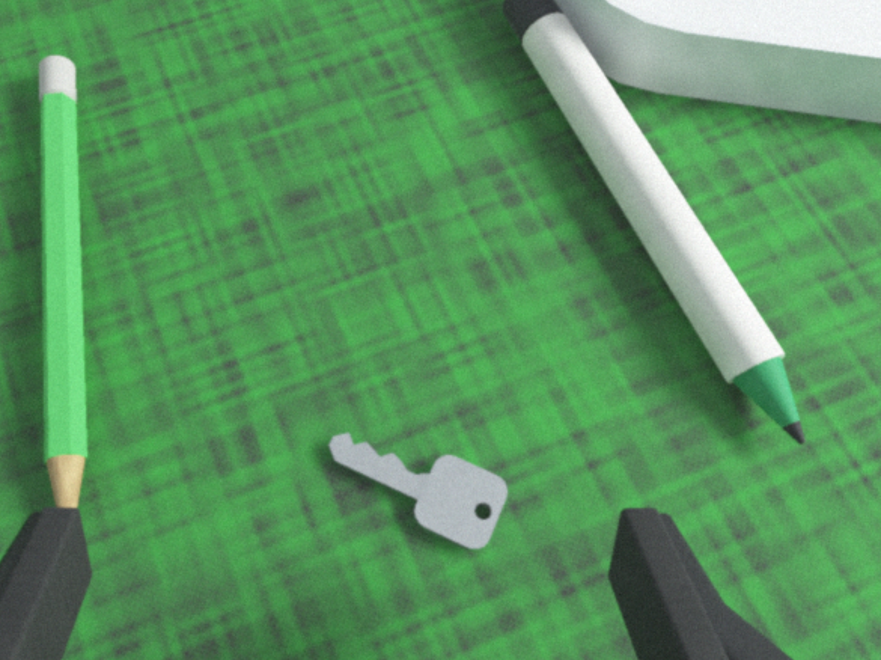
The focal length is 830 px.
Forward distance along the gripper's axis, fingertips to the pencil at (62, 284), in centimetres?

7.3

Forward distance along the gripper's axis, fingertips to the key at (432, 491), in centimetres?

3.5

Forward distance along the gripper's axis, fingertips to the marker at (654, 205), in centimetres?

8.6

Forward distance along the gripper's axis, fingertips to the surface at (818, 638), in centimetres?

1.2

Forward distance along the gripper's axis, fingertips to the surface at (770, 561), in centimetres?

2.5

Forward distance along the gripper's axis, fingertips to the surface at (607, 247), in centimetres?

9.1

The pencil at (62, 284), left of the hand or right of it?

left

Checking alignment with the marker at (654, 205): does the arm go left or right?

right

